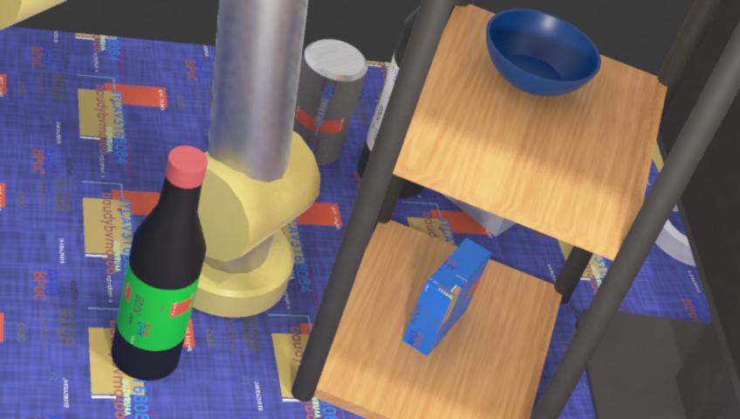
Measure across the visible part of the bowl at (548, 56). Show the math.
True size ≈ 9.7 cm
Edge pixels: (486, 36), (597, 73)
Size in the image = √((597 − 486)² + (73 − 36)²) = 117 px
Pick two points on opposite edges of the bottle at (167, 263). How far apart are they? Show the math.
True size ≈ 5.9 cm
Edge pixels: (129, 255), (200, 270)
Size in the image = √((200 − 129)² + (270 − 255)²) = 73 px
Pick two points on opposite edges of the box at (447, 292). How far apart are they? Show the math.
True size ≈ 11.1 cm
Edge pixels: (413, 346), (478, 245)
Size in the image = √((478 − 413)² + (346 − 245)²) = 120 px
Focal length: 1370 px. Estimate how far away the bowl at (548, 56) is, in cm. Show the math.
Depth = focal length × true size ÷ size in the image = 1370 × 9.7 ÷ 117 = 113.6 cm
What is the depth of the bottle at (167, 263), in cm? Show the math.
Depth = focal length × true size ÷ size in the image = 1370 × 5.9 ÷ 73 = 110.7 cm
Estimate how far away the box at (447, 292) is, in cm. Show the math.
Depth = focal length × true size ÷ size in the image = 1370 × 11.1 ÷ 120 = 126.7 cm
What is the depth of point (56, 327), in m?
1.196
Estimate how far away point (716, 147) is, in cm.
129.9
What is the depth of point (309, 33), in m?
2.917
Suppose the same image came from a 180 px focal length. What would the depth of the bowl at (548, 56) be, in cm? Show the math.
Depth = focal length × true size ÷ size in the image = 180 × 9.7 ÷ 117 = 14.9 cm
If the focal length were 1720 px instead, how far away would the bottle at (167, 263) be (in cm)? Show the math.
Depth = focal length × true size ÷ size in the image = 1720 × 5.9 ÷ 73 = 139.0 cm
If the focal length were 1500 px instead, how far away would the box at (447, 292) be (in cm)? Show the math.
Depth = focal length × true size ÷ size in the image = 1500 × 11.1 ÷ 120 = 138.8 cm
